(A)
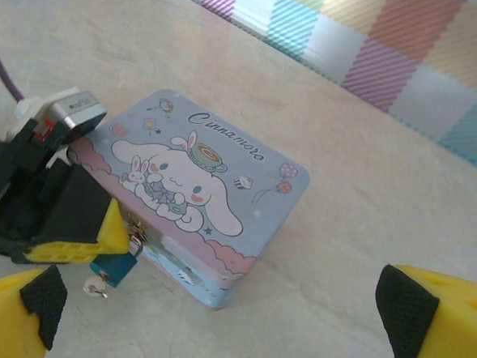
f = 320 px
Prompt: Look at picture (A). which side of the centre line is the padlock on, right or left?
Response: left

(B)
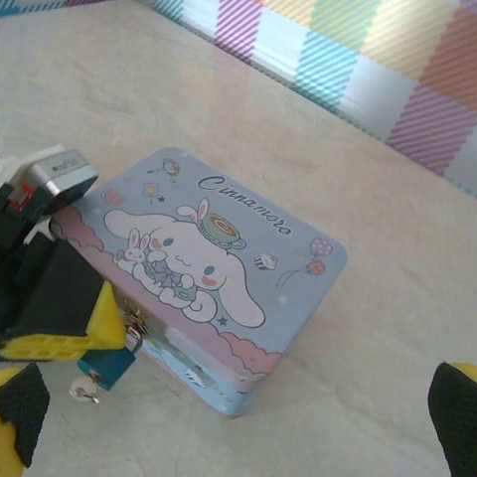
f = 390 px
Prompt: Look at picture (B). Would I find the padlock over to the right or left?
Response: left

